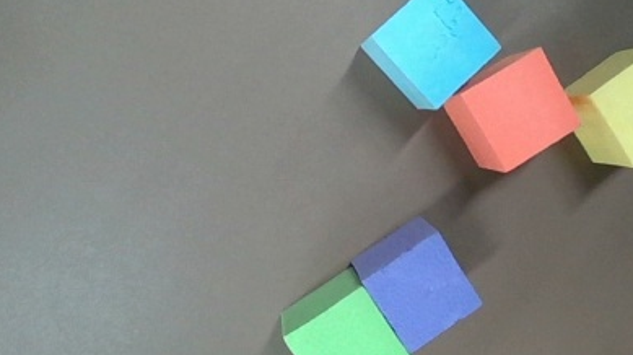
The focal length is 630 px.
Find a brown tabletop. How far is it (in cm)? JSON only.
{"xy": [100, 98], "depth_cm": 41.5}
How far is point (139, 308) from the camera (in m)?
0.431
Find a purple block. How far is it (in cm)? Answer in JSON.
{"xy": [419, 284], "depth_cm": 40.4}
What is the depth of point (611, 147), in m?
0.439
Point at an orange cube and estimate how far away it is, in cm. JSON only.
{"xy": [513, 108], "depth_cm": 40.7}
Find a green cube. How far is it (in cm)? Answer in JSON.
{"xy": [345, 339], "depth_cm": 39.9}
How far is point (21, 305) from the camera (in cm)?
41.7
